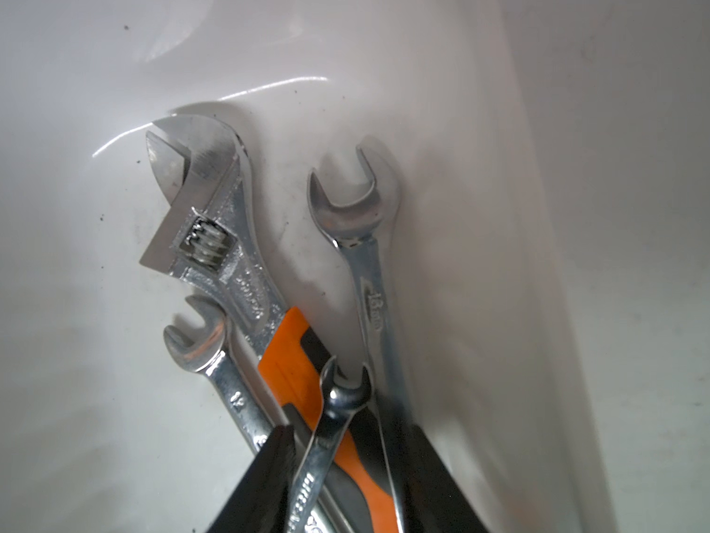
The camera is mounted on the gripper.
Input: Is point 222,127 more distant from the camera than 160 mm?
Output: No
Input: Estimate how far point 698,476 lies from point 55,204 in the physical scene. Use millimeters. Number only.
Output: 249
Input: is point 698,476 more distant from the lens than point 271,436
Output: Yes
Input: Give me the depth of point 255,481. Use millimeters. Number only.
Output: 71
Input: Any idea how far point 703,478 is from point 311,118? Use millimeters. Number only.
Output: 177
Input: Please determine how far apart point 255,481 and point 271,436 are. Use millimeters. Number only.
Output: 16
Input: Give the depth of point 311,118 relative to the camera. Use millimeters. Number only.
Output: 111
Input: In this picture, how far from the camera is point 703,478? Use millimeters. Number only.
Output: 114
